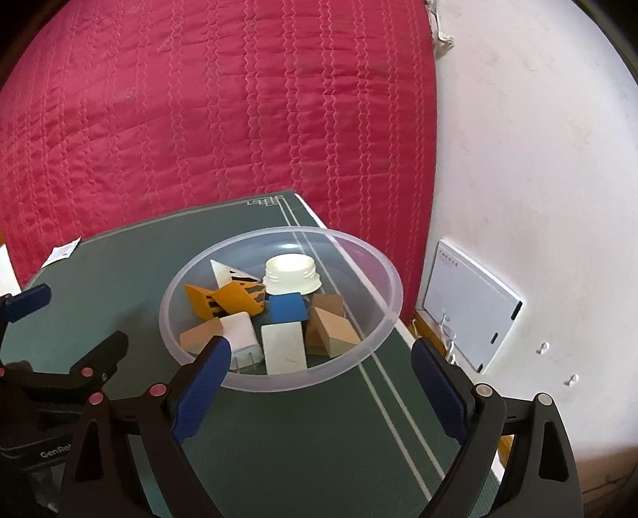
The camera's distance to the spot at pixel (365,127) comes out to 60 cm.
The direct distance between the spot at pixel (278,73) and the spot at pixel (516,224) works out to 73 cm.
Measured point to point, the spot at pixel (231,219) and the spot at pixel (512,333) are 80 cm apart.
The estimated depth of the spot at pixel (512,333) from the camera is 55 cm.
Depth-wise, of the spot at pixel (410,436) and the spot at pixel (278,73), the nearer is the spot at pixel (410,436).
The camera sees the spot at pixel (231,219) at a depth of 45 cm.
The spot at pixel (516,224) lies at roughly 50 cm from the camera.
